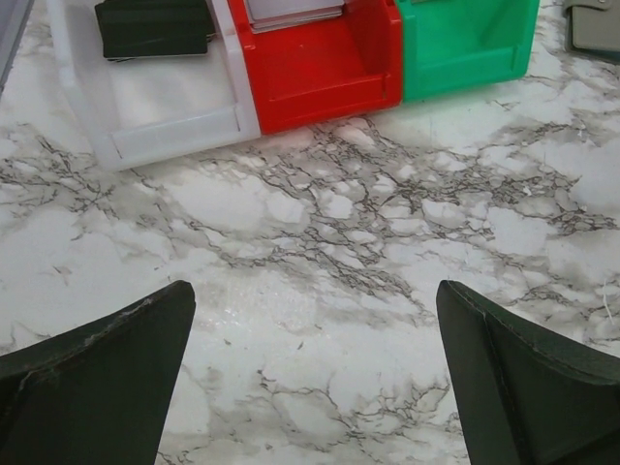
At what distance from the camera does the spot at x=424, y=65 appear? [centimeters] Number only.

34.0

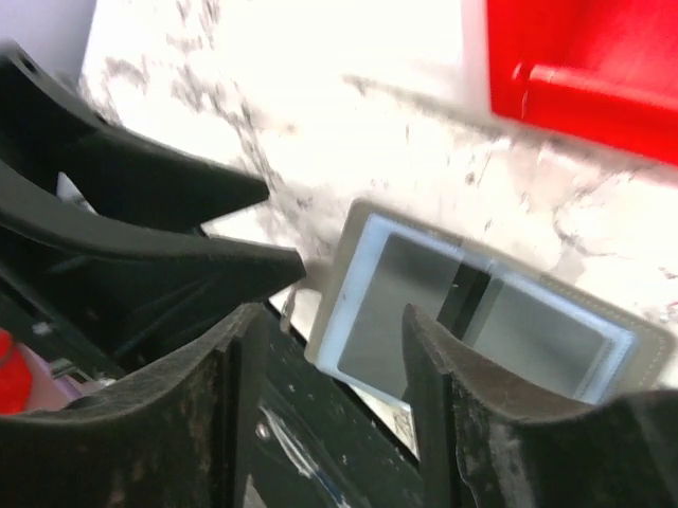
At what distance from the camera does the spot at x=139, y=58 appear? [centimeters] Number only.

43.1

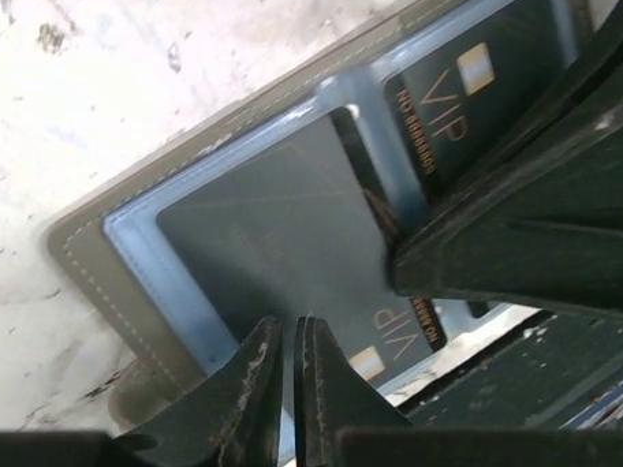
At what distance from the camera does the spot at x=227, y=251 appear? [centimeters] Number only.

15.1

